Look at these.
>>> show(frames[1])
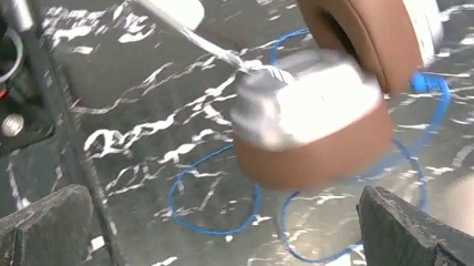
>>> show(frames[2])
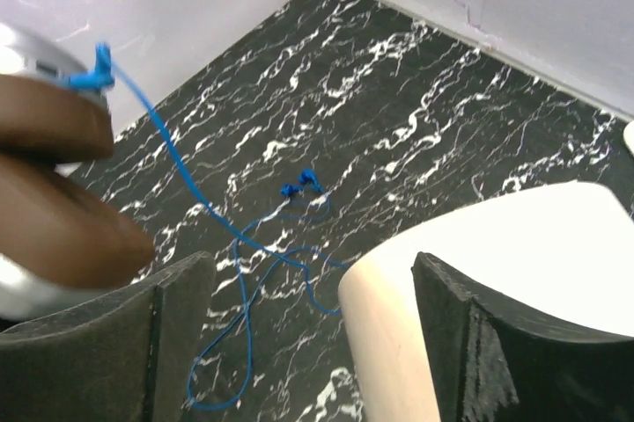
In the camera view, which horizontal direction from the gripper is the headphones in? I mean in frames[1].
Right.
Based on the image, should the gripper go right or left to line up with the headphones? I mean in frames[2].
Left.
